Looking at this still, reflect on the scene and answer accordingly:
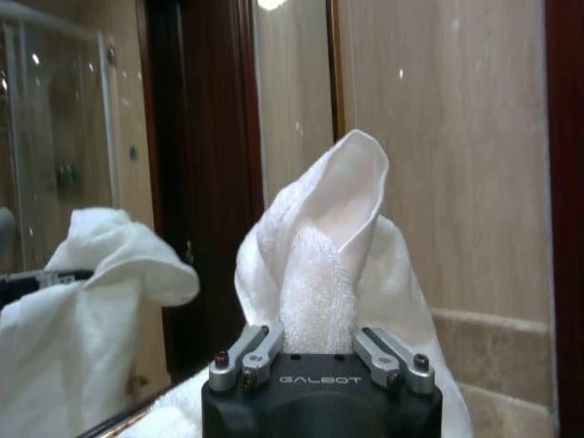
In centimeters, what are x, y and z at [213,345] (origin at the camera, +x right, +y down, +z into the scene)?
(-37.6, 41.8, 134.7)

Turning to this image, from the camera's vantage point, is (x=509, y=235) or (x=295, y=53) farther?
(x=295, y=53)

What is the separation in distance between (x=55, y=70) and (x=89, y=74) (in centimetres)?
43.8

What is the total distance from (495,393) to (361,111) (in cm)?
56.3

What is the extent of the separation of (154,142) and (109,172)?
483mm

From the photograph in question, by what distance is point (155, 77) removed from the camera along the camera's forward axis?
4.474 ft

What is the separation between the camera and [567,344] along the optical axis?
1.740ft

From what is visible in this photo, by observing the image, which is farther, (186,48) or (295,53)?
(186,48)

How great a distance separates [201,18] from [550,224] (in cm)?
134.2

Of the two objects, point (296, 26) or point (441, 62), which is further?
point (296, 26)

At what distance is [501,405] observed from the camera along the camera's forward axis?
0.60 m

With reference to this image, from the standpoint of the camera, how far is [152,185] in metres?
1.37

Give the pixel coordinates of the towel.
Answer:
(333,264)

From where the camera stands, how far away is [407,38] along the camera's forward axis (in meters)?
0.71

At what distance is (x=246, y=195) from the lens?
3.807 ft

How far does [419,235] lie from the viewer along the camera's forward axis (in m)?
0.70

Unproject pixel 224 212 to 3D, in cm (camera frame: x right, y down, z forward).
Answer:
(-30.3, -3.2, 125.2)

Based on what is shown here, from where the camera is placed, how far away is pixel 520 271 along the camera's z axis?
1.923 ft
